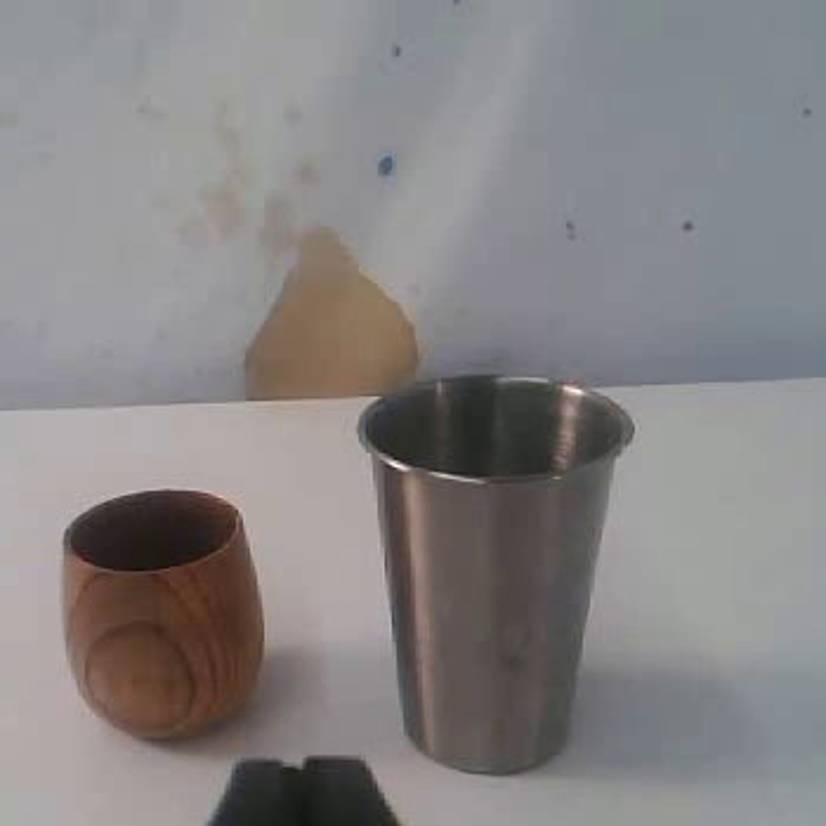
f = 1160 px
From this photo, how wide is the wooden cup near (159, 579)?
6.7 cm
